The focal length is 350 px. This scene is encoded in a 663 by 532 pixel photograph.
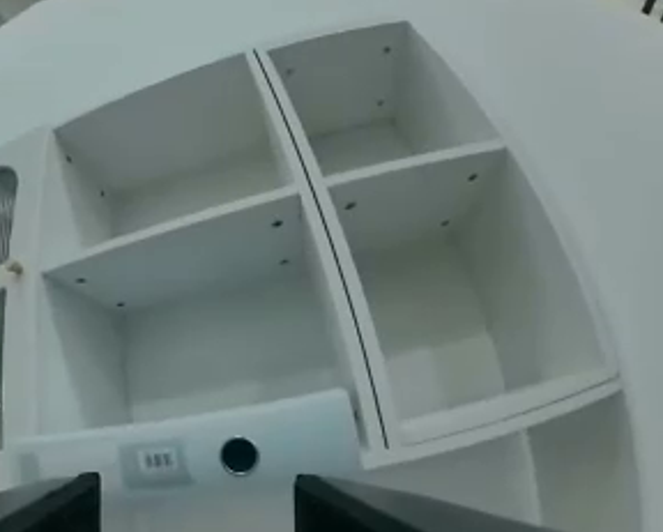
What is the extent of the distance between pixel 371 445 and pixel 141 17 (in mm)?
1592

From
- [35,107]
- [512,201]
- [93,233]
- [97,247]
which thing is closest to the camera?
[97,247]

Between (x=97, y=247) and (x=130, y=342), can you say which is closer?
(x=97, y=247)

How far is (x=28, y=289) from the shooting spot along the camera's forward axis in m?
0.36

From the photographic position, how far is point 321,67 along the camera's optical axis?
0.64 meters

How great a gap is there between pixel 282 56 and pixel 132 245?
42.8 cm

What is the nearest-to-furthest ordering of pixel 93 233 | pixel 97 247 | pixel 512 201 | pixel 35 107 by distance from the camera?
pixel 97 247, pixel 512 201, pixel 93 233, pixel 35 107

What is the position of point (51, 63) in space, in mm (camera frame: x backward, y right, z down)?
(-1041, -1061, -913)

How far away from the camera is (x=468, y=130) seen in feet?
1.84

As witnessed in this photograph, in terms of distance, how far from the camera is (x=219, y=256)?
0.52m

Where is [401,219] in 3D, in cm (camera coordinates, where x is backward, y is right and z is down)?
(-59.0, 11.3, -7.4)

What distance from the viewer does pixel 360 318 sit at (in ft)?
1.25

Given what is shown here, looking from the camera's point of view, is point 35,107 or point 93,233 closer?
point 93,233

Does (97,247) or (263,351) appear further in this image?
(263,351)

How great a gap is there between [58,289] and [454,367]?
66.6 centimetres

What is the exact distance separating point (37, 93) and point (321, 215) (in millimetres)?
1327

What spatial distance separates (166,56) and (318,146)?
646 millimetres

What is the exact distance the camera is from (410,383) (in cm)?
59.1

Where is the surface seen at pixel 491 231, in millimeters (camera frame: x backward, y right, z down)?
(-572, 252, -56)

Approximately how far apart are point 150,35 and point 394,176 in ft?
3.72

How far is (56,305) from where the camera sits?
15.78 inches

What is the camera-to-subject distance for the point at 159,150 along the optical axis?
0.67 m

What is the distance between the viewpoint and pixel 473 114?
0.54 meters
